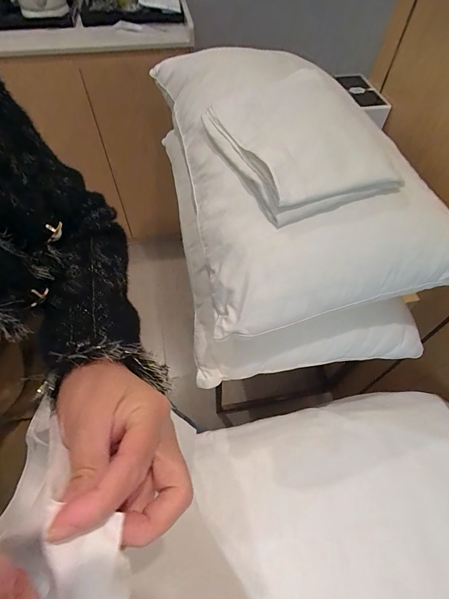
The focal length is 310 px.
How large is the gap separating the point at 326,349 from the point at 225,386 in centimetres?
65.1

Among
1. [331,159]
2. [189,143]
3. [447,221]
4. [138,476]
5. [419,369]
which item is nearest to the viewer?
[138,476]

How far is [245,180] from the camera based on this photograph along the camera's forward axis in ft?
1.359

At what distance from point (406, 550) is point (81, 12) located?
161.7 centimetres

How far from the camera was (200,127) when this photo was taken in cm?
50.2

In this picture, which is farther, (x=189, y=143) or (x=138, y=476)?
(x=189, y=143)

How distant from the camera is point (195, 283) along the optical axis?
56.2cm

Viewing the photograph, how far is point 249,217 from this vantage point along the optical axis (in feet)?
1.309

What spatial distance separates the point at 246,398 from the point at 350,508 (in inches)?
24.79

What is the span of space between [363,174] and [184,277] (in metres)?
1.143

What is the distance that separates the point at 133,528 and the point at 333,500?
447 mm

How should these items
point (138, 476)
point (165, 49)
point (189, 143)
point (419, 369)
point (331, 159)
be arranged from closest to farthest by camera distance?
point (138, 476), point (331, 159), point (189, 143), point (419, 369), point (165, 49)

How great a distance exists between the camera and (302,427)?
0.541 metres

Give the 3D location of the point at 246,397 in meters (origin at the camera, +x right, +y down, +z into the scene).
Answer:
(0.079, 0.345, 1.094)

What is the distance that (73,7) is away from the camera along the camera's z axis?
40.42 inches

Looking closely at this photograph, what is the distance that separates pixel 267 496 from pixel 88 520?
432 mm

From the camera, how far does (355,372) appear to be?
0.977 m

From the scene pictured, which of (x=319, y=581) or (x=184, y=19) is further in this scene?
(x=184, y=19)

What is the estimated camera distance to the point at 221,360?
45.7cm

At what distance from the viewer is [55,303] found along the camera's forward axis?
265 millimetres

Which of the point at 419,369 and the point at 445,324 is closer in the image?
the point at 445,324

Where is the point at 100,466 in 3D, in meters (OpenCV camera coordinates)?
(-0.064, 0.086, 0.160)

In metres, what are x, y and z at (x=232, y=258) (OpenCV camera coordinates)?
(0.011, -0.051, 0.390)
